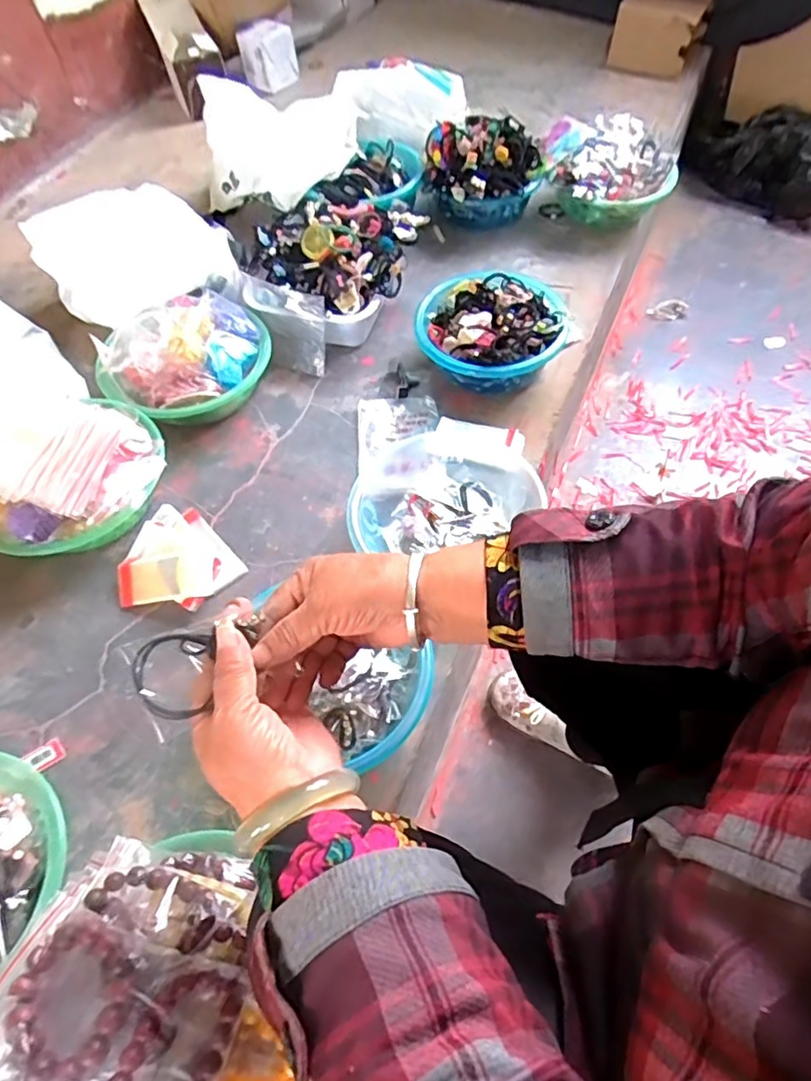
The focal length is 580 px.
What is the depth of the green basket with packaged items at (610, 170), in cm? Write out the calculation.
Opposite edges: (547, 169), (679, 169)
True size ~ 24.4 cm
Size in the image = 679 - 547 = 132 px
Depth = focal length * true size / size in the image = 580 * 24.4 / 132 = 107.2 cm
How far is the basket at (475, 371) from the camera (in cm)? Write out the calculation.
Opposite edges: (413, 327), (570, 327)
True size ~ 23.8 cm
Size in the image = 570 - 413 = 157 px
Depth = focal length * true size / size in the image = 580 * 23.8 / 157 = 87.9 cm
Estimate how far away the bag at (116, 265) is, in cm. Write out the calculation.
Opposite edges: (57, 293), (227, 231)
True size ~ 29.6 cm
Size in the image = sqrt((227 - 57)**2 + (293 - 231)**2) = 181 px
Depth = focal length * true size / size in the image = 580 * 29.6 / 181 = 94.9 cm
